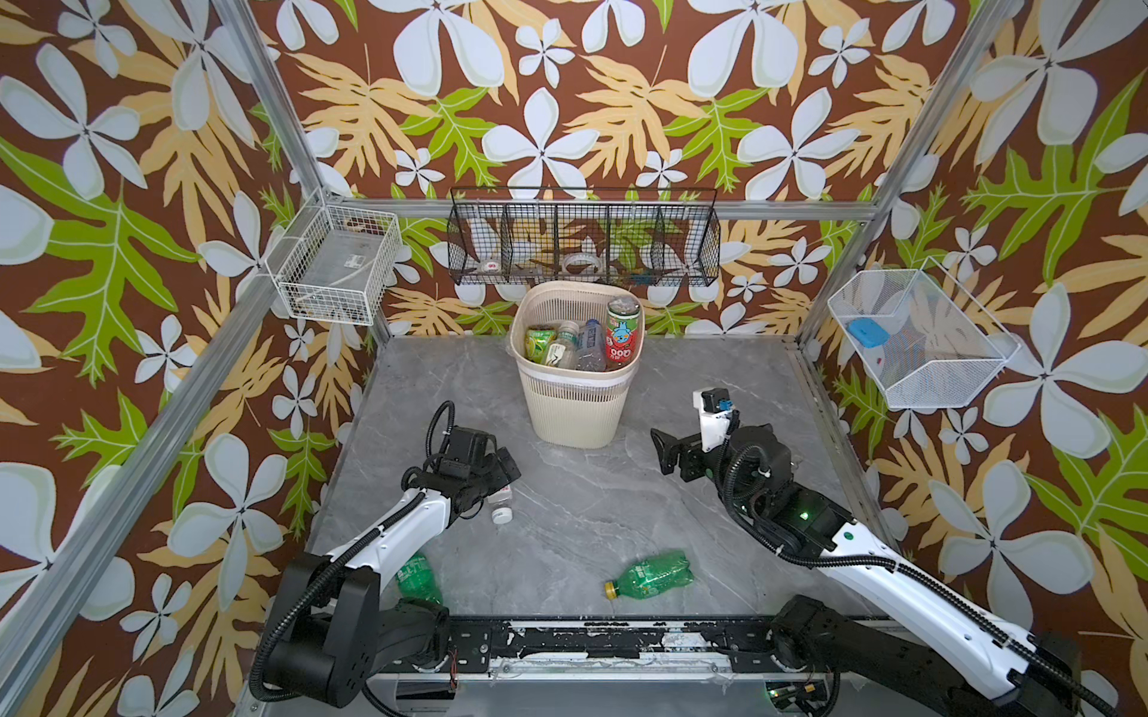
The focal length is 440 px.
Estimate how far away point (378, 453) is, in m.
1.007
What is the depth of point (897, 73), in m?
0.765
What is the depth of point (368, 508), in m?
0.924
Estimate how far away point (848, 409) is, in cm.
107.5
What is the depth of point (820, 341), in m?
1.200
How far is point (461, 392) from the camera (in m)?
1.115
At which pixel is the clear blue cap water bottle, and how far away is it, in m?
(590, 353), 0.847 m
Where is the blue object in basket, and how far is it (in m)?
(866, 331), 0.874 m
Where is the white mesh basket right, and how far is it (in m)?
(922, 342), 0.834 m
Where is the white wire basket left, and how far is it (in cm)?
(335, 262), 87.0 cm
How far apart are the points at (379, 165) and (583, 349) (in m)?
0.558
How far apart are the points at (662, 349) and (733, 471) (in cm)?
76.8
